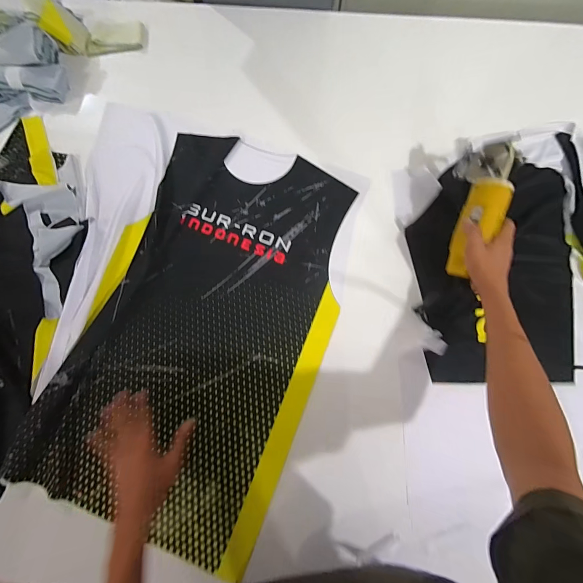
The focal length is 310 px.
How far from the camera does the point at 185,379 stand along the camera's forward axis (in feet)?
1.90

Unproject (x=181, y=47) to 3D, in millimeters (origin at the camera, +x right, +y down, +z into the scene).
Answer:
(-269, -593, 708)

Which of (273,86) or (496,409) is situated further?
(273,86)

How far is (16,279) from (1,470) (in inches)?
13.10

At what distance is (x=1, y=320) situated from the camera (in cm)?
56.8

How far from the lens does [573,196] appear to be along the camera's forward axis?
0.65 meters

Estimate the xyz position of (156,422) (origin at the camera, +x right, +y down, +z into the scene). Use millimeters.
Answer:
(-244, 234, 563)

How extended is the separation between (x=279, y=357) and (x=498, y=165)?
1.690 ft

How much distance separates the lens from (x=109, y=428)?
556mm

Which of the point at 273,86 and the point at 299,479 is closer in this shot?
the point at 299,479

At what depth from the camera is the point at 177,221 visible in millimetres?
613

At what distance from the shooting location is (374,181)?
0.66m

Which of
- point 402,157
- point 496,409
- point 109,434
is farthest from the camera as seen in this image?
point 402,157

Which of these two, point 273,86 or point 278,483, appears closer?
point 278,483

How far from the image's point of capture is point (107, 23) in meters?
0.70

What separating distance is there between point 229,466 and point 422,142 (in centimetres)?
76.3

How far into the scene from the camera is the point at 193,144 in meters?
0.66

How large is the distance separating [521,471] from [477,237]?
13.26 inches

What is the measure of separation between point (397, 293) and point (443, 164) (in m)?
0.31

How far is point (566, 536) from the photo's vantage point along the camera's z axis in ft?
0.95

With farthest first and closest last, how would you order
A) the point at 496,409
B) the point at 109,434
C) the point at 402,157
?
1. the point at 402,157
2. the point at 109,434
3. the point at 496,409

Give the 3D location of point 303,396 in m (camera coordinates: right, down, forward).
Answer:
(0.021, 0.189, 0.581)

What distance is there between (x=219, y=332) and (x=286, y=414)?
19.5cm
